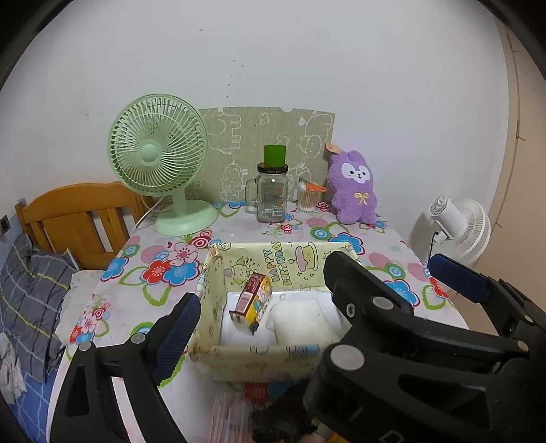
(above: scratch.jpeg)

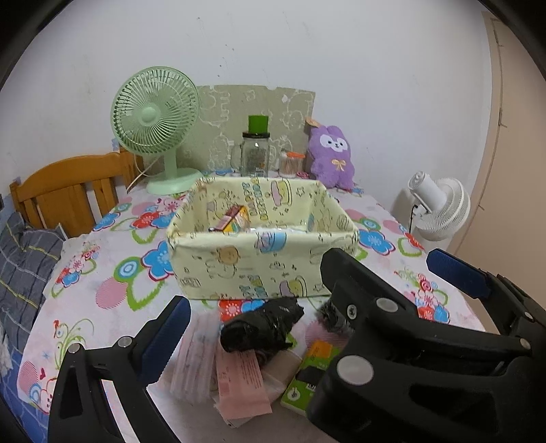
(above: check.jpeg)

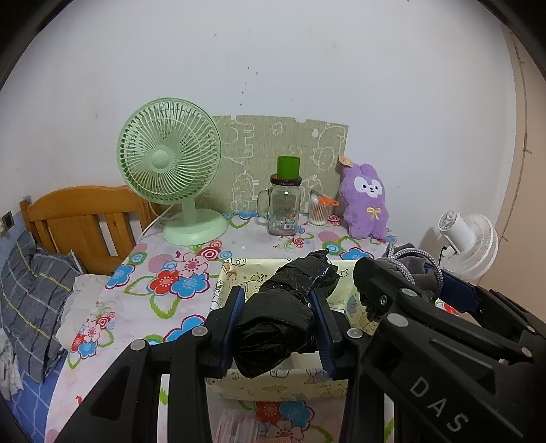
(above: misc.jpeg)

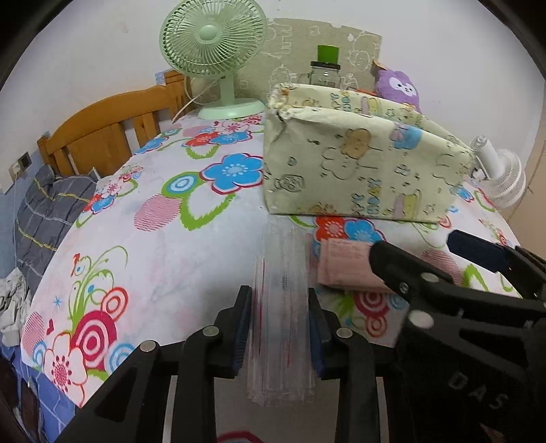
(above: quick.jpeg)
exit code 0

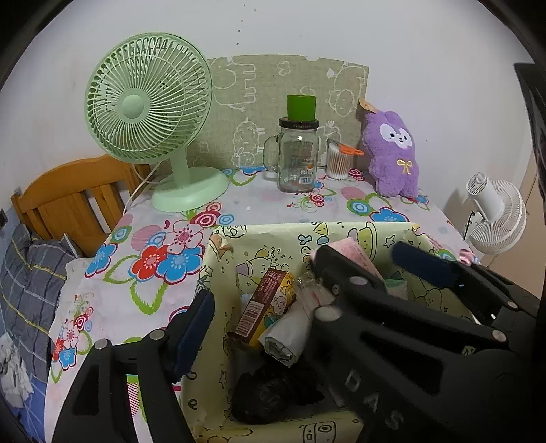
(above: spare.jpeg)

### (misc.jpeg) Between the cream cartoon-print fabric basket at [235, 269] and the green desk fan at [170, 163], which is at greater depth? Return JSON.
{"estimate": "green desk fan"}

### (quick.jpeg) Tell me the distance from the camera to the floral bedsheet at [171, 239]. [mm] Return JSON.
{"estimate_mm": 169}

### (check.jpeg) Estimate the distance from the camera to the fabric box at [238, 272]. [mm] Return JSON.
{"estimate_mm": 206}

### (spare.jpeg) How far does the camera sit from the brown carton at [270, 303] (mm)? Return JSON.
{"estimate_mm": 157}

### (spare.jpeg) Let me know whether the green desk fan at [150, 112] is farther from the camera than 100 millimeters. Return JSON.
{"estimate": true}

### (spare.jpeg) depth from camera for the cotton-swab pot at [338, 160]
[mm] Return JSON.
{"estimate_mm": 419}

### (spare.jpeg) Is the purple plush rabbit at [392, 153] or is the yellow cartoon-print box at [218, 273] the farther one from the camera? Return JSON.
{"estimate": "purple plush rabbit"}

